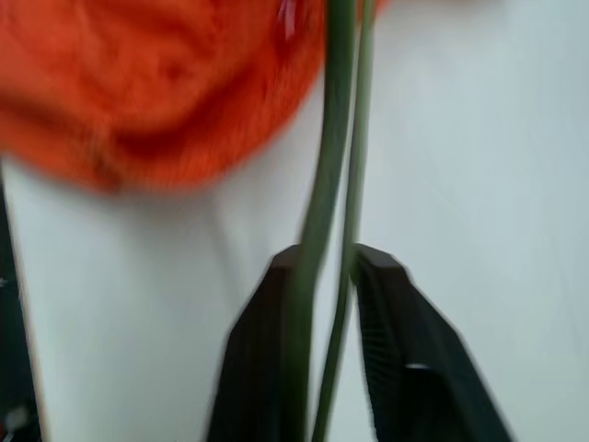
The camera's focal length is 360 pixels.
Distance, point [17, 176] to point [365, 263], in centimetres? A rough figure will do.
14 centimetres.
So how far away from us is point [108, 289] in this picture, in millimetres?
151 millimetres.
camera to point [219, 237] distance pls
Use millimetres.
177 millimetres.
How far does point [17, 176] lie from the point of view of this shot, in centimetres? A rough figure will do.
14 centimetres.
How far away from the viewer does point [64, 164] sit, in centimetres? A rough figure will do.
14 centimetres.
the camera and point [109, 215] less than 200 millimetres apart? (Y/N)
Y.
